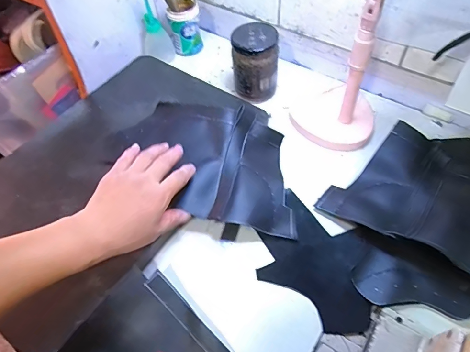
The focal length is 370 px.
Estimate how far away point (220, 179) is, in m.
0.449
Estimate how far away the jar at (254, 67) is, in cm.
53.5
